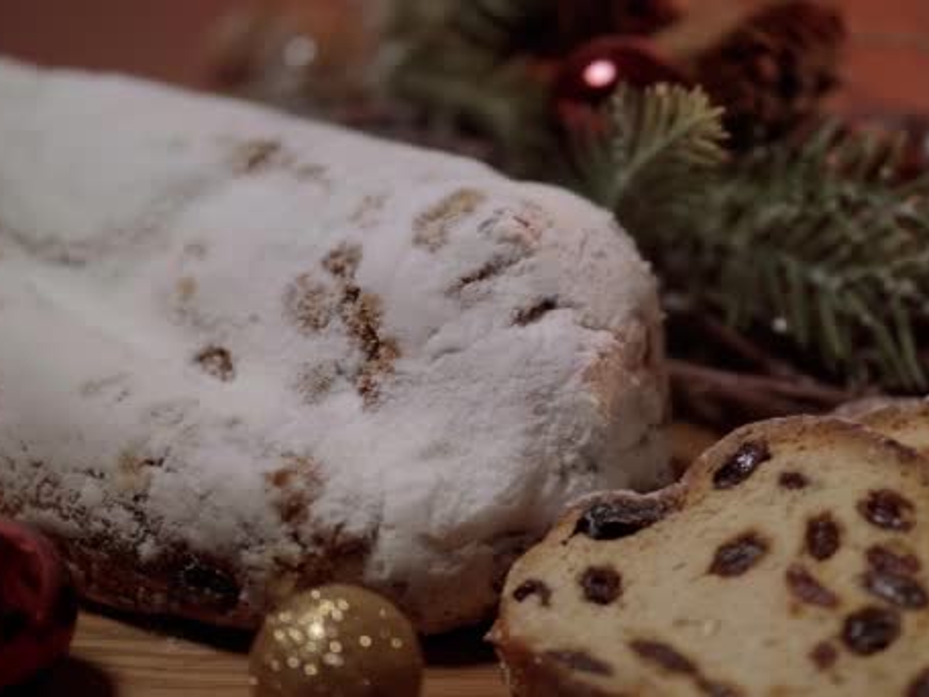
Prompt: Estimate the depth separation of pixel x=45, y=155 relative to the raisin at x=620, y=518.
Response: 7.9 cm

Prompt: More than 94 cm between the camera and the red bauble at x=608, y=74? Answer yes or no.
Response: no

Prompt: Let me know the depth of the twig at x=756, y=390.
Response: 44.2 cm

